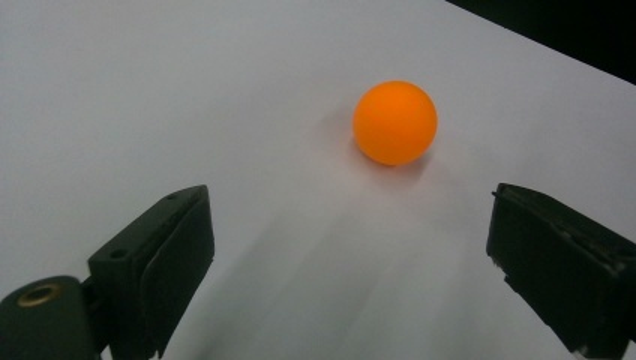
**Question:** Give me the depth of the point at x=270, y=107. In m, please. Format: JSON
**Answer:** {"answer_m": 0.180}

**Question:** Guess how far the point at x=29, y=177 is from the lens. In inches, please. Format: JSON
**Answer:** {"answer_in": 5.2}

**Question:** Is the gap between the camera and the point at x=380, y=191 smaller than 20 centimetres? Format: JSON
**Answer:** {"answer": true}

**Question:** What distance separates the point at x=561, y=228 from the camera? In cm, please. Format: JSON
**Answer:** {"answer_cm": 6.3}

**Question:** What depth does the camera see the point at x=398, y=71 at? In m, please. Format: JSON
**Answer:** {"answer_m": 0.219}

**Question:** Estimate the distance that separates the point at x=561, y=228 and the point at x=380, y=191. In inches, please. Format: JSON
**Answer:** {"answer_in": 3.8}

